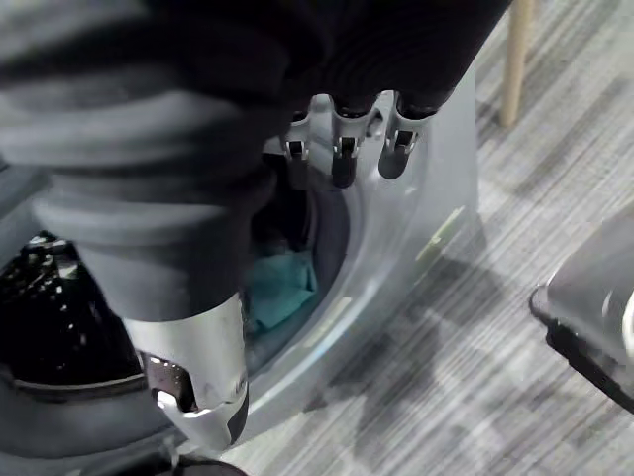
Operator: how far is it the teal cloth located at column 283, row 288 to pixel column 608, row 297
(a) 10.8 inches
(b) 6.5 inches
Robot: a
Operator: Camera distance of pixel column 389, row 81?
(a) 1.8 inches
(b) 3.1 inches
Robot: b
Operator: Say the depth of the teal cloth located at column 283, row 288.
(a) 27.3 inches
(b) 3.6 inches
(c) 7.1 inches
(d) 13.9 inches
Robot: d
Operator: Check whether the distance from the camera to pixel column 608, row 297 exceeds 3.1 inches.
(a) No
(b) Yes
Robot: b
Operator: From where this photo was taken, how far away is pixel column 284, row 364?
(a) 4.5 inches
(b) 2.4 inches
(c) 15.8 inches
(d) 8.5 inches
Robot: c
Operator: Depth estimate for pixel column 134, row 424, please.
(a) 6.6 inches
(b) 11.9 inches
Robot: b
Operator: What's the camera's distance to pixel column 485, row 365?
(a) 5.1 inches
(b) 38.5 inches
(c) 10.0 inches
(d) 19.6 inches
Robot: d
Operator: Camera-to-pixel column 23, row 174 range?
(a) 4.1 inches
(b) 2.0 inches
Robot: a
